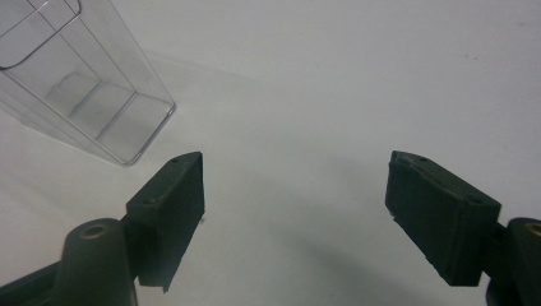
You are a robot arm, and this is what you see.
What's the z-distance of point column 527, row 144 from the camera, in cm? 15.3 centimetres or so.
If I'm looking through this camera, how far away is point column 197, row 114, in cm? Close to 20.1 centimetres.
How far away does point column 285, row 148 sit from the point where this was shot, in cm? About 17.6 centimetres from the camera.
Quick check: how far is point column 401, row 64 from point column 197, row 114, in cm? Estimated: 15.0 centimetres.
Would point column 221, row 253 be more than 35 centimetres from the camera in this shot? No
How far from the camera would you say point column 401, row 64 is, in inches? Close to 7.7 inches.
